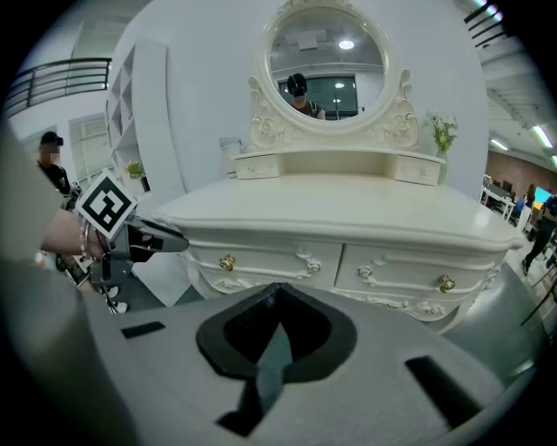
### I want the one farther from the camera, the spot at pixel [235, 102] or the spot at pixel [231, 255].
The spot at pixel [235, 102] is further.

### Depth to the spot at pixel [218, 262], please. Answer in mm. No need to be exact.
It's about 269 mm away.

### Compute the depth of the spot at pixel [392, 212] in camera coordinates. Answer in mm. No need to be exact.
The spot at pixel [392, 212] sits about 159 mm away.

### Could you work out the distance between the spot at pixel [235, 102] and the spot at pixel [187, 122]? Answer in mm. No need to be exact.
Around 367 mm.

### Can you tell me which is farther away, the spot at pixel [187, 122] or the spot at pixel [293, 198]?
The more distant is the spot at pixel [187, 122].

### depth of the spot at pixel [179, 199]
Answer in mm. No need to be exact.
Around 352 mm.

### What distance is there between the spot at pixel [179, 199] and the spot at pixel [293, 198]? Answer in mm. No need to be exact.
I get 360 mm.

